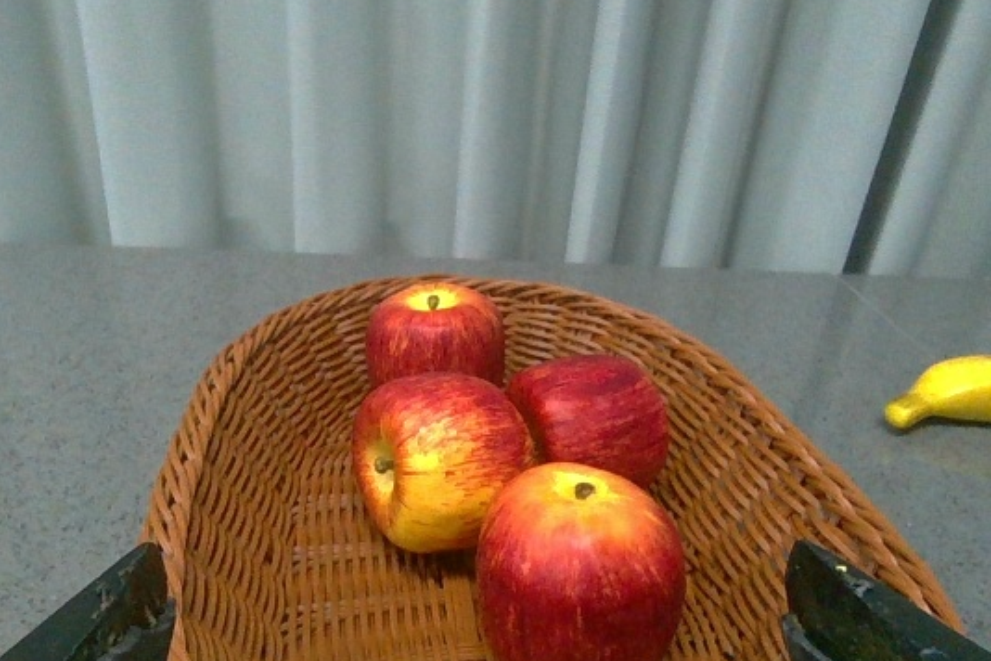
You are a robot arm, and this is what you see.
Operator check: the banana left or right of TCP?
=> Right.
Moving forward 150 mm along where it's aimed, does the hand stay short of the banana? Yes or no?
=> Yes.
